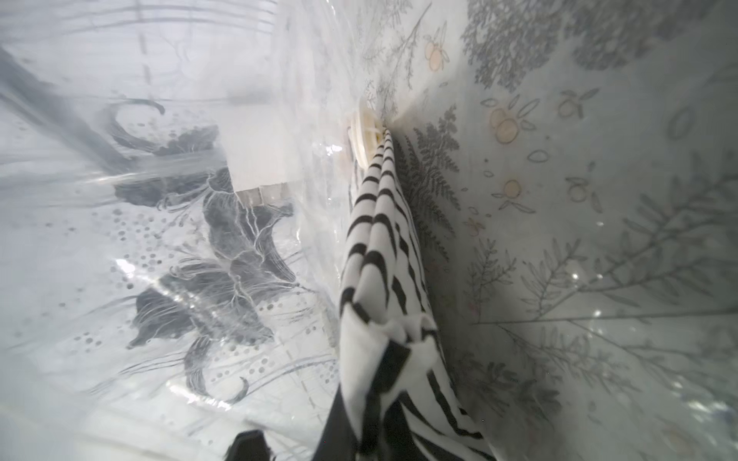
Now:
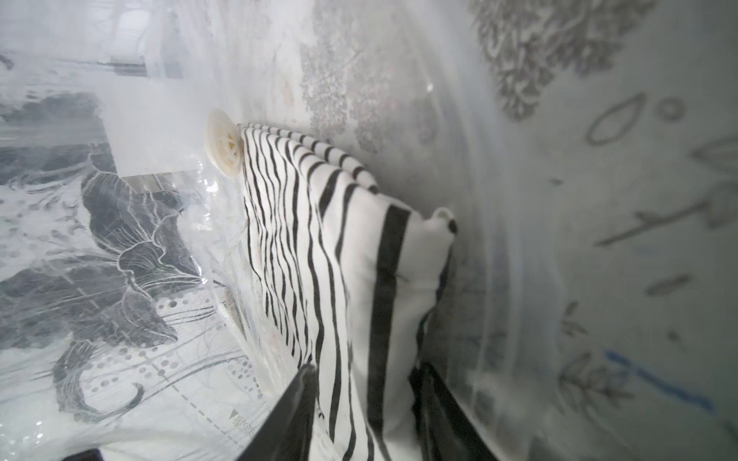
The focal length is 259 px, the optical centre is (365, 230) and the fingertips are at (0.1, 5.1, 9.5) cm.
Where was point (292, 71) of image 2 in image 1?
[449, 26]
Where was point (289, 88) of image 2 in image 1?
[439, 49]
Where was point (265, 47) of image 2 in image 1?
[402, 20]
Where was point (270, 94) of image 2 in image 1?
[404, 70]
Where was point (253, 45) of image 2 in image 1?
[383, 25]
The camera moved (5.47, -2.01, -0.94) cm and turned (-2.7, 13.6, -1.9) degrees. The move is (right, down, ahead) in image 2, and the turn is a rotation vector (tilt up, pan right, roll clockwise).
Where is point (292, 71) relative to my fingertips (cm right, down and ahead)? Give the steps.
In image 1: (449, 26)
Lens distortion: small
With the camera's turn undone = (449, 26) rotated by (2.7, -13.6, 1.9) degrees = (393, 18)
Disparity in x = 393 - 292 = 101 px
Pixels from centre = 393 - 365 = 28 px
Depth = (focal length * move right - pixels from centre * move ahead) / disparity = (259 * 5.47 - 28 * (-0.94)) / 101 = (1416.73 - (-26.32)) / 101 = 1443.05 / 101 = 14.3 cm
Right of the camera: about -4.1 cm
Down from the camera: about -8.2 cm
Offset = (right, down, depth) - fingertips = (-4.1, -8.2, 14.3) - (0.1, 5.1, 9.5) = (-4.2, -13.3, 4.8) cm
Would closing now pinch that exact spot? no
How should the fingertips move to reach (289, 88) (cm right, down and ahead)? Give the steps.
In image 1: (439, 49)
Lens distortion: small
With the camera's turn undone = (439, 49) rotated by (2.7, -13.6, 1.9) degrees = (383, 40)
Disparity in x = 383 - 289 = 94 px
Pixels from centre = 383 - 365 = 18 px
Depth = (focal length * move right - pixels from centre * move ahead) / disparity = (259 * 5.47 - 18 * (-0.94)) / 94 = (1416.73 - (-16.92)) / 94 = 1433.65 / 94 = 15.3 cm
Right of the camera: about -4.5 cm
Down from the camera: about -7.8 cm
Offset = (right, down, depth) - fingertips = (-4.5, -7.8, 15.3) - (0.1, 5.1, 9.5) = (-4.6, -12.9, 5.8) cm
Would closing now pinch that exact spot? no
